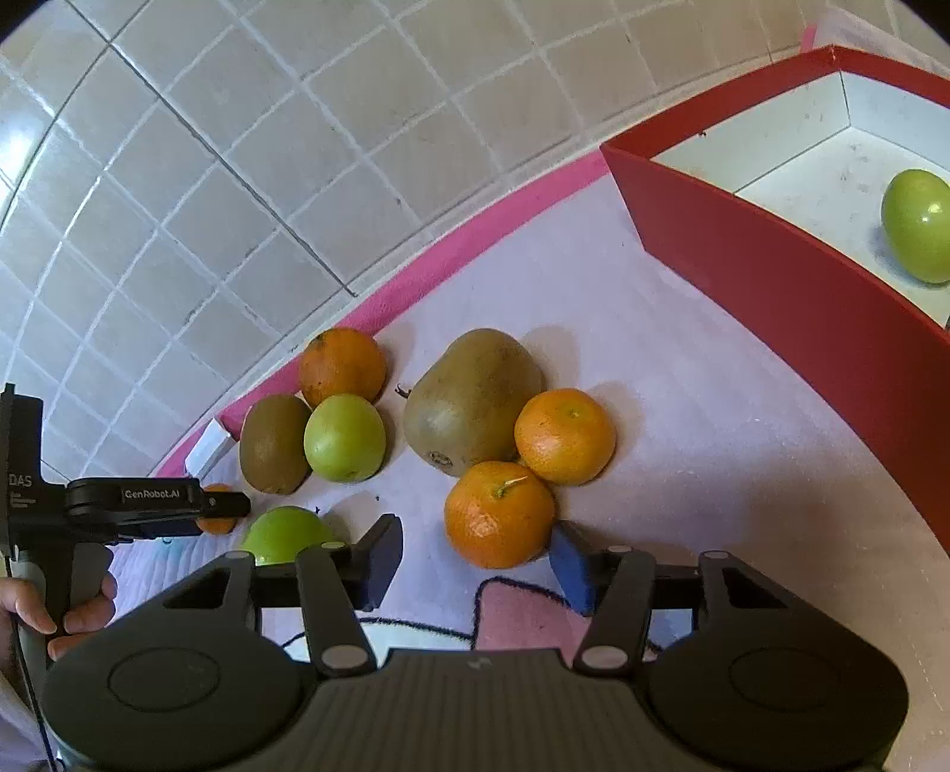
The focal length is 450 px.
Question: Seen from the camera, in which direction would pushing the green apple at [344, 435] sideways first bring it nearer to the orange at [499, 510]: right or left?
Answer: right

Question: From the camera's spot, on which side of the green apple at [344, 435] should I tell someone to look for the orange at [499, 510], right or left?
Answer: right

